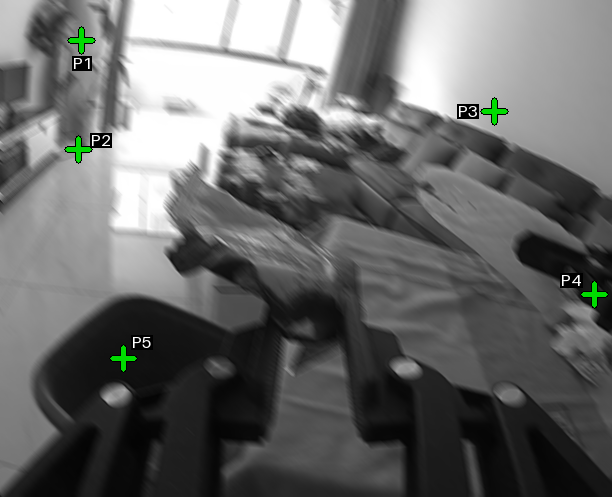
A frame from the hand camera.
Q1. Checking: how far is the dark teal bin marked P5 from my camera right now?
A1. The camera is 0.36 meters from the dark teal bin marked P5.

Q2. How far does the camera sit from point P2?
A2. Roughly 2.46 meters.

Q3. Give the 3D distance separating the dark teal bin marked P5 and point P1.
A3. Best guess: 3.15 meters.

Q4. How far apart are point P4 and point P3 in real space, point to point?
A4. approx 2.65 meters

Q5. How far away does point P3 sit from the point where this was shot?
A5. The camera is 2.19 meters from point P3.

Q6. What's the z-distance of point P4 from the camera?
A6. Point P4 sits about 0.13 meters away.

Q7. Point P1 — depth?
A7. Estimated at 2.13 meters.

